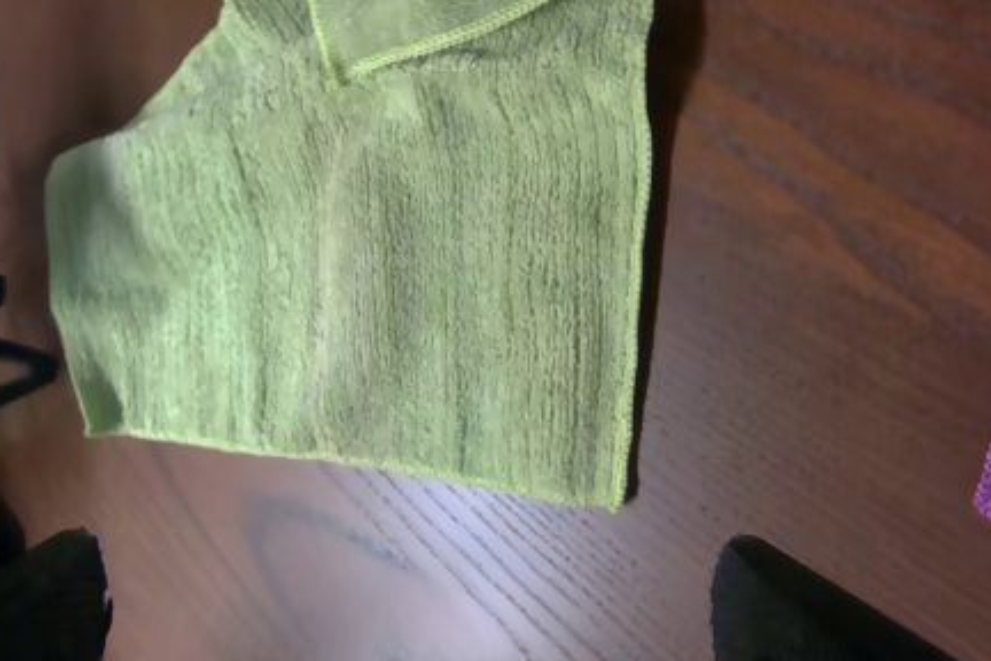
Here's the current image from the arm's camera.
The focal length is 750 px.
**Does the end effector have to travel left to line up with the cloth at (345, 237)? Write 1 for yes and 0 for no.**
1

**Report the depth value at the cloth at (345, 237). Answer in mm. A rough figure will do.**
That's 300 mm.

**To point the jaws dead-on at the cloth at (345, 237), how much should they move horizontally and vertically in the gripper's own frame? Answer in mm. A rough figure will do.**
It's 24 mm left and 24 mm down.

